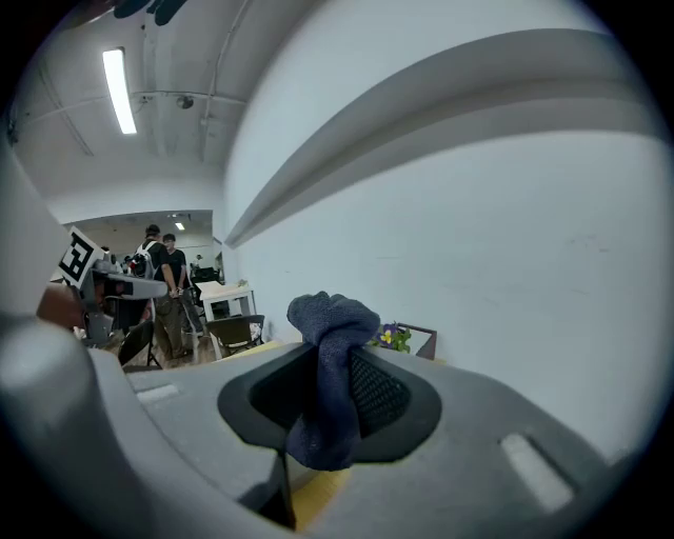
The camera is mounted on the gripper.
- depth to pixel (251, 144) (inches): 36.7
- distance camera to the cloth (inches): 3.6
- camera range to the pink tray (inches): no pink tray in this image
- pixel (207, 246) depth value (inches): 134.7
